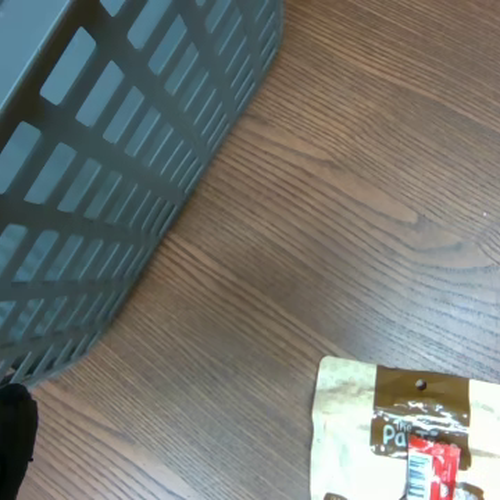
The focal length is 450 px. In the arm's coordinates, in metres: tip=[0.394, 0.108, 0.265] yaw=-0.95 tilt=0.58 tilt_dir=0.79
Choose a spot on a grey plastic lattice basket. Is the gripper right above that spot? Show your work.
Grey plastic lattice basket: pixel (54, 106)
Going straight down, the gripper lands at: (304, 330)
Gap right in the image ≈ -0.078 m
Gap up in the image ≈ 0.089 m
Image right, in the arm's axes = (cos(yaw), sin(yaw)) = (cos(-0.95), sin(-0.95)) = (0.582, -0.813)
Image up, in the arm's axes = (-sin(yaw), cos(yaw)) = (0.813, 0.582)
Move = gap right * image right + gap up * image up = -0.078 * (0.582, -0.813) + 0.089 * (0.813, 0.582) = (0.027, 0.115) m
Target = tip + move = (0.394, 0.108) + (0.027, 0.115) = (0.421, 0.223) m
Length of the move = sqrt(0.027^2 + 0.115^2) = 0.118 m
Lined up (within 0.02 m)? 0.118 >= 0.02, so no
